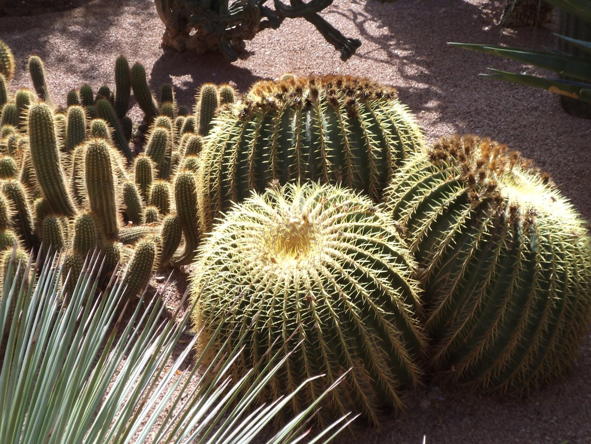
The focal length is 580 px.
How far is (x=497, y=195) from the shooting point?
223 cm

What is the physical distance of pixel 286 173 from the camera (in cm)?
271

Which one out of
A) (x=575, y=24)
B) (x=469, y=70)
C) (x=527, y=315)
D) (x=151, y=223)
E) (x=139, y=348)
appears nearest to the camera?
(x=139, y=348)

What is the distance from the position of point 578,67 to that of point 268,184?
70.3 inches

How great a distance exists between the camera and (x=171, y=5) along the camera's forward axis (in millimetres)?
6930

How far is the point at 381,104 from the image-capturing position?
2.84 m

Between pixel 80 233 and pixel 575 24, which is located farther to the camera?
pixel 575 24

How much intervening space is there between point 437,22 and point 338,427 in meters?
6.66

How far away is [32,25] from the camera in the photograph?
800cm

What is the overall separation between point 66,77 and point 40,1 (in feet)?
10.2

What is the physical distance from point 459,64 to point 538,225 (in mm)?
4836

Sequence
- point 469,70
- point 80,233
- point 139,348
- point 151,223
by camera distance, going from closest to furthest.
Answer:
1. point 139,348
2. point 80,233
3. point 151,223
4. point 469,70

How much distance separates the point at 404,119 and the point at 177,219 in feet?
4.56

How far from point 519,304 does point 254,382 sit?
50.9 inches

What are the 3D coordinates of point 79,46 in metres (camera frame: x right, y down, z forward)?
(-2.75, -2.24, 7.44)

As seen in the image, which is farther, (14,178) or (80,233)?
(14,178)

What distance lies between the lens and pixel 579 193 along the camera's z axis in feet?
12.8

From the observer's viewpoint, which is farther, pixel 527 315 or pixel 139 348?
pixel 527 315

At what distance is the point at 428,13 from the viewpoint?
8078 millimetres

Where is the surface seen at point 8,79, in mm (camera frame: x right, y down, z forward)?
(-2943, -1454, 5988)

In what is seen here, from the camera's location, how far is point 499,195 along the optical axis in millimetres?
2227

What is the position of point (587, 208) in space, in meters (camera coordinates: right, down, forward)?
(1.86, -0.08, 3.72)

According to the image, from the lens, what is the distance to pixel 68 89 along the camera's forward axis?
6.42 meters
